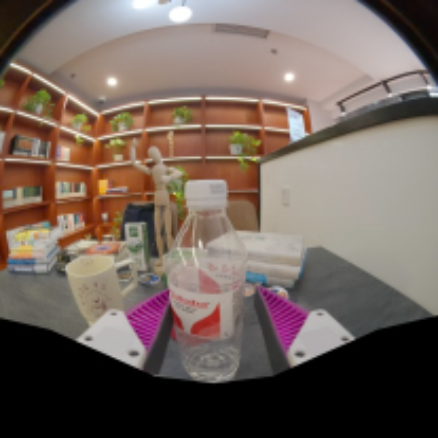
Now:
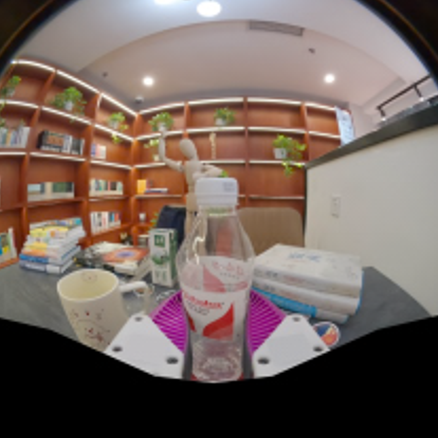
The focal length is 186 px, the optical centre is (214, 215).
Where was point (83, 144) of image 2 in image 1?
[49, 147]
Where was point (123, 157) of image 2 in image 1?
[85, 158]
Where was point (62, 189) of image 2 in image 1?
[31, 193]
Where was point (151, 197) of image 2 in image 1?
[112, 197]
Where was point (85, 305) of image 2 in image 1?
[93, 278]
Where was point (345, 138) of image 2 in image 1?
[295, 136]
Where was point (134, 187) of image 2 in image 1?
[96, 187]
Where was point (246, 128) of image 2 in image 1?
[203, 125]
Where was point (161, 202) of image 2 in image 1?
[122, 200]
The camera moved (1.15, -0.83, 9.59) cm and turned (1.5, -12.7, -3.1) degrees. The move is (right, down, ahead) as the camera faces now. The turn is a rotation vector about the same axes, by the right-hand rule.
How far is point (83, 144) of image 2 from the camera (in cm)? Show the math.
Match in image 1: (49, 147)
Lens distortion: too large to triangulate
Estimated depth ≈ 154.6 cm
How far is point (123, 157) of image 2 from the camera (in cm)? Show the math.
Match in image 1: (85, 158)
Lens distortion: too large to triangulate
Estimated depth ≈ 241.7 cm
